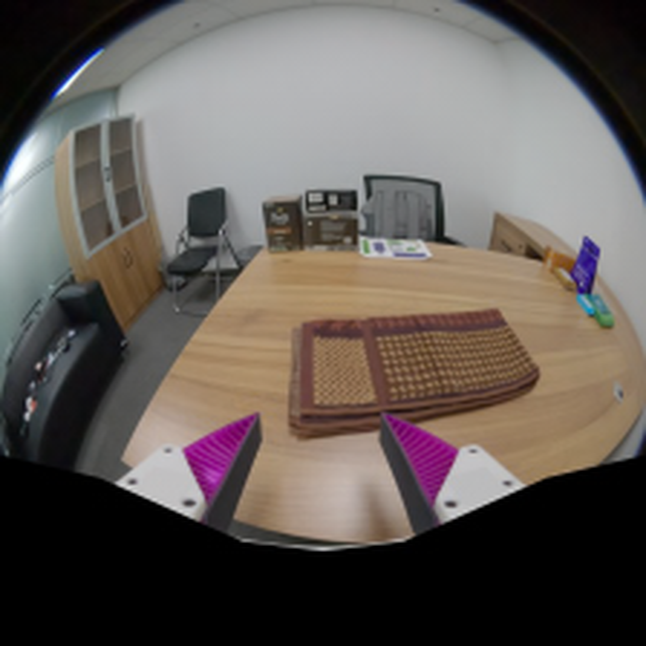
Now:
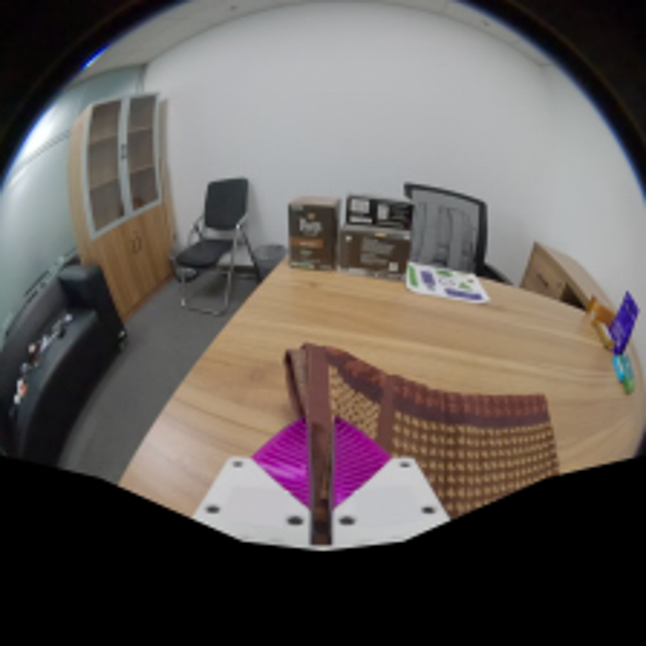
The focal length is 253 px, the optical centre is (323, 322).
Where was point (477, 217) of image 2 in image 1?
[432, 196]
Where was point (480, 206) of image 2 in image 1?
[434, 186]
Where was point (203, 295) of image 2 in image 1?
[195, 300]
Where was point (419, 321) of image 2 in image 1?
[368, 275]
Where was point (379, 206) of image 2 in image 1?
[330, 195]
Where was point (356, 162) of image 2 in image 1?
[321, 162]
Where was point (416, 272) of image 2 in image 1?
[369, 244]
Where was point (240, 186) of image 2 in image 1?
[218, 195]
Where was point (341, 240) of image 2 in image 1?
[305, 226]
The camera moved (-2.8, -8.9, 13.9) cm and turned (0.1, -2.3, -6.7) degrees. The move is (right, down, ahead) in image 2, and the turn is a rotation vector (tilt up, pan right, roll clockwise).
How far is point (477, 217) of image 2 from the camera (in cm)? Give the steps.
Same point in image 1: (432, 196)
Lens distortion: too large to triangulate
Estimated depth ≈ 92.0 cm
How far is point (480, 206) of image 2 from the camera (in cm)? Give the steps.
Same point in image 1: (434, 186)
Lens distortion: too large to triangulate
Estimated depth ≈ 90.8 cm
